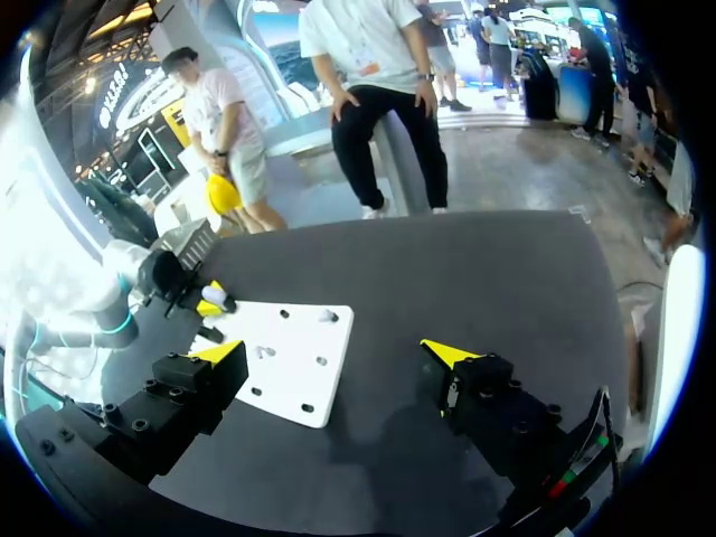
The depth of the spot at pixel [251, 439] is 22.3 cm.
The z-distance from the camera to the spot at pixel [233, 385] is 8.2 cm.
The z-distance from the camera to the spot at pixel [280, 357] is 29.0 cm.
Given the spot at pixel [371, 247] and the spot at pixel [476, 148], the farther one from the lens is the spot at pixel [476, 148].
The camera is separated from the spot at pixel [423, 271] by 30.4 cm.
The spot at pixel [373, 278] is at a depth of 33.1 cm.
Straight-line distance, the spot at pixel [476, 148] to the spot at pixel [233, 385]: 231.9 cm.
